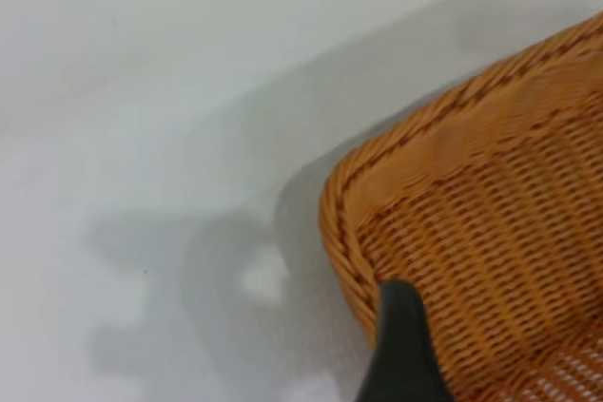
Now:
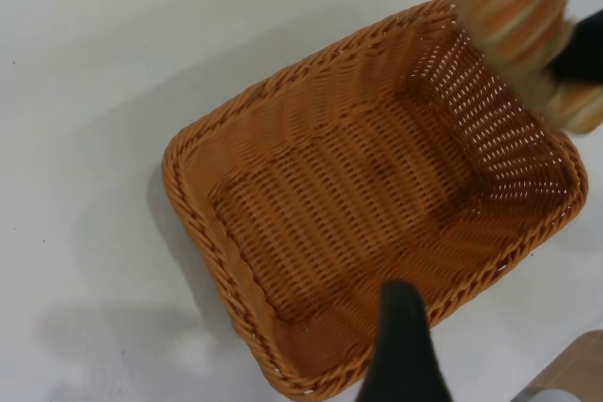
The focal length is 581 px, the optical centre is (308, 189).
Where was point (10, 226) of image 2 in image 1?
[107, 248]
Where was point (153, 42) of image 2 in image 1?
[293, 12]
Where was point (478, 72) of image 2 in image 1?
out of view
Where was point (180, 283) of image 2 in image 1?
[310, 336]
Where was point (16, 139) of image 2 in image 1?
[118, 133]
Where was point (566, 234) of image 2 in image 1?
out of view
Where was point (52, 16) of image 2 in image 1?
out of view
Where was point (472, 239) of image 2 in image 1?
out of view
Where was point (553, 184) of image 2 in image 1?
out of view
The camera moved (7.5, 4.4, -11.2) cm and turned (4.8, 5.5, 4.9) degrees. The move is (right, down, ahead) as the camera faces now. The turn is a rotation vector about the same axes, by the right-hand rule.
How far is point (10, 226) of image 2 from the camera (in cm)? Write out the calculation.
In image 1: (107, 248)
Lens distortion: small
Without the rotation = (107, 248) rotated by (-4.8, -5.5, -4.9) degrees = (47, 321)
Shift in y = 321 - 226 = 95 px
Pixels from centre = 321 - 189 = 132 px
Depth = (focal length * move down - pixels from centre * move ahead) / shift = (581 * 4.4 - 132 * (-11.2)) / 95 = (2556.4 - (-1478.4)) / 95 = 4034.8 / 95 = 42.5 cm
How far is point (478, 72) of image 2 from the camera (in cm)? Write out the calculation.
In image 1: out of view, so can't triangulate
Estimated depth ≈ 48.5 cm
